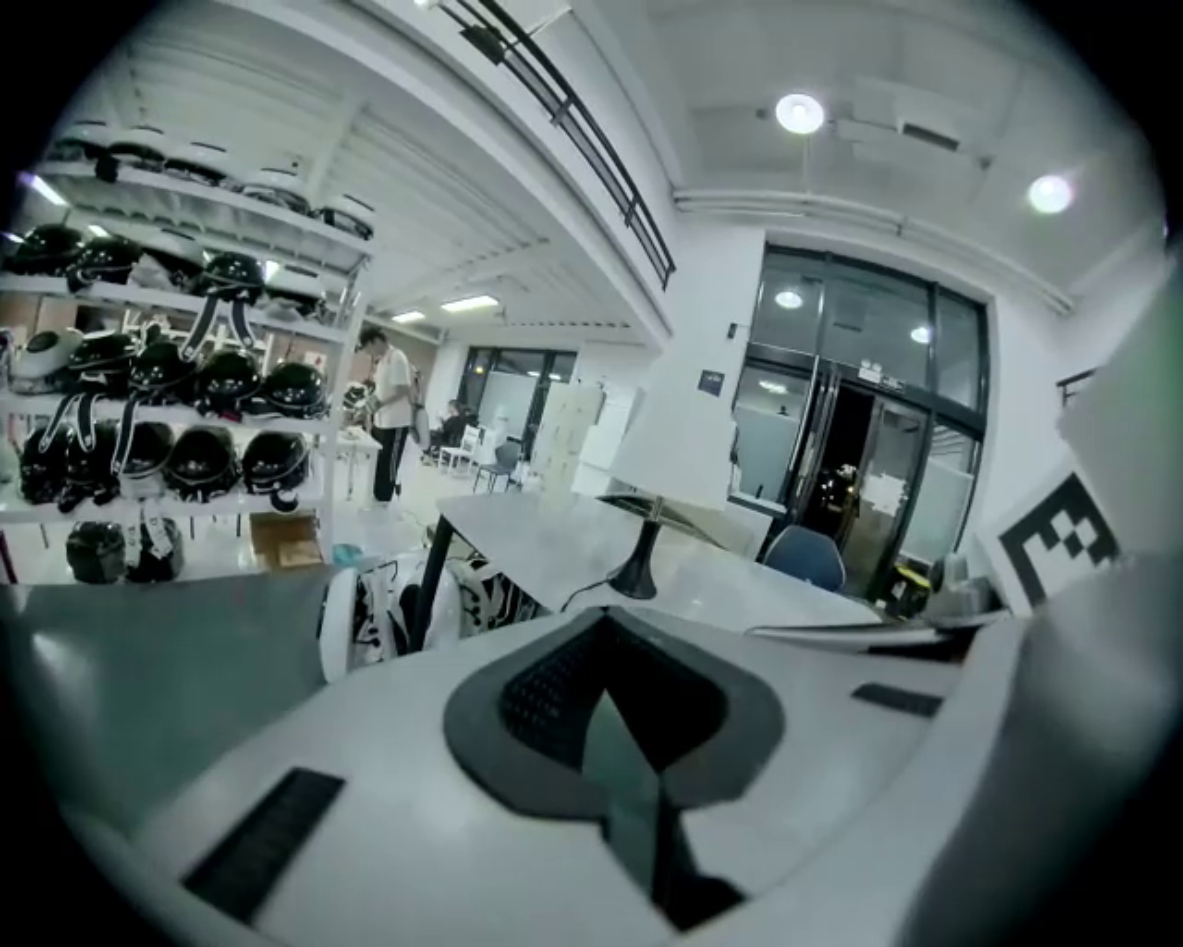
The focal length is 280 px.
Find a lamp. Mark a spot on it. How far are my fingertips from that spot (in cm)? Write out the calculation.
Where the fingertips would meet: pixel (617, 601), depth ≈ 11.0 cm
Lamp: pixel (675, 442), depth ≈ 40.0 cm
Forward = object depth − fingertip depth = 40.0 − 11.0 = 29.0 cm
Right of the fingertips ≈ 10.5 cm
Down from the fingertips ≈ -9.7 cm
Straight-line distance = √(forward² + right² + down²) = √(29.0² + 10.5² + (-9.7)²) = 32.3 cm
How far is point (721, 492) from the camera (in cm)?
42.2
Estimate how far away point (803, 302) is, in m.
2.970
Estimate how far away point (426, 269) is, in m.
2.912
